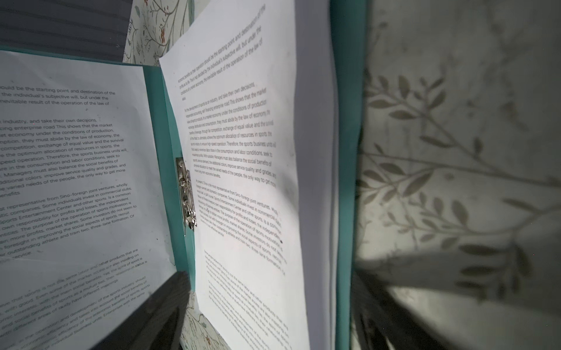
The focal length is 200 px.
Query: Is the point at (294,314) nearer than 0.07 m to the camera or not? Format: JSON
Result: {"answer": false}
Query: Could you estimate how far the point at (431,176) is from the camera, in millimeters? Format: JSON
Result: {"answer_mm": 67}
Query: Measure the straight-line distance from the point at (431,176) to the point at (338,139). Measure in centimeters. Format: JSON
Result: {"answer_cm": 3.7}
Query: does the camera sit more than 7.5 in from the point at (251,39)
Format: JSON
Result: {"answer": false}
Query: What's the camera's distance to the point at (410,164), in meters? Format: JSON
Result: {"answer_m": 0.071}
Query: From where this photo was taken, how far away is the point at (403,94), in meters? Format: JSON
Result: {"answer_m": 0.069}
